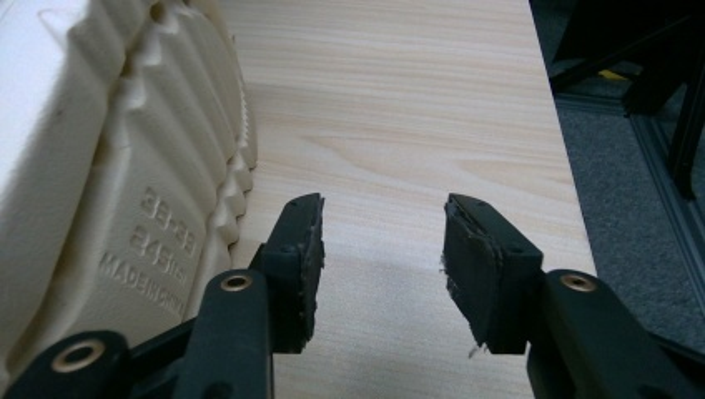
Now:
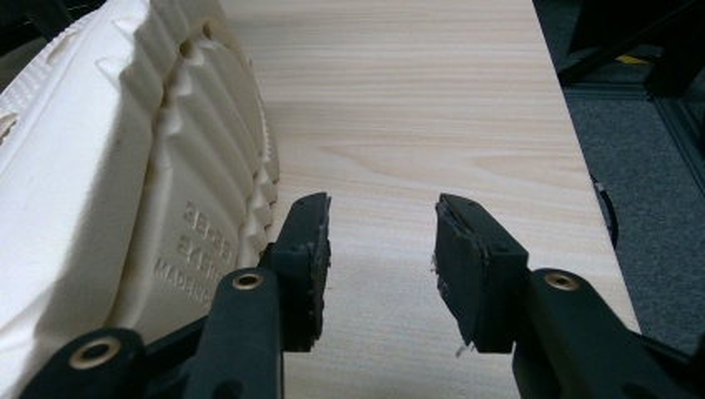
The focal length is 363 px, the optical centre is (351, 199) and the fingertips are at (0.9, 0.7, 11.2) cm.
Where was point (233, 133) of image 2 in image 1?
[207, 114]
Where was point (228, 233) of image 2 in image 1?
[194, 224]
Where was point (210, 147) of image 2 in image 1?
[179, 126]
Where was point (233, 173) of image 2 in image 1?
[205, 158]
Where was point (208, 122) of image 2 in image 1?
[179, 98]
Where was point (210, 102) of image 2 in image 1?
[182, 76]
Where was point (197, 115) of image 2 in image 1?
[165, 89]
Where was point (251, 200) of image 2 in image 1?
[223, 188]
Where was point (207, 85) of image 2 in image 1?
[179, 57]
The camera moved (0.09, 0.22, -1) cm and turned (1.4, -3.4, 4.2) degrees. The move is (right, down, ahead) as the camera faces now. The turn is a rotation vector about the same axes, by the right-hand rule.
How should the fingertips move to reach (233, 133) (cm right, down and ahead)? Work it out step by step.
Match in image 1: (207, 114)
Lens distortion: small
Without the rotation = (207, 114) rotated by (-1.4, 3.4, -4.2) degrees = (227, 135)
Shift in x = 227 - 233 = -6 px, too small to triangulate
Estimated depth ~ 14.7 cm
Right of the camera = (x - centre x) * depth / focal length = (233 - 351) * 14.7 / 363 = -4.8 cm
Down from the camera = (y - centre y) * depth / focal length = (133 - 199) * 14.7 / 363 = -2.7 cm
Offset = (right, down, depth) - fingertips = (-4.8, -2.7, 14.7) - (0.9, 0.7, 11.2) = (-5.7, -3.4, 3.5) cm
Between the fingers? no
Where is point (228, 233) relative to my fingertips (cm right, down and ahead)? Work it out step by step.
Match in image 1: (194, 224)
Lens distortion: small
Without the rotation = (194, 224) rotated by (-1.4, 3.4, -4.2) degrees = (221, 243)
Shift in y = 243 - 233 = 10 px
Pixels from centre = 243 - 199 = 44 px
Depth = (focal length * move down - pixels from centre * move ahead) / shift = (363 * 0.22 - 44 * (-1)) / 10 = (79.86 - (-44)) / 10 = 123.86 / 10 = 12.4 cm
Right of the camera = (x - centre x) * depth / focal length = (228 - 351) * 12.4 / 363 = -4.2 cm
Down from the camera = (y - centre y) * depth / focal length = (233 - 199) * 12.4 / 363 = 1.2 cm
Offset = (right, down, depth) - fingertips = (-4.2, 1.2, 12.4) - (0.9, 0.7, 11.2) = (-5.1, 0.5, 1.2) cm
Between the fingers? no
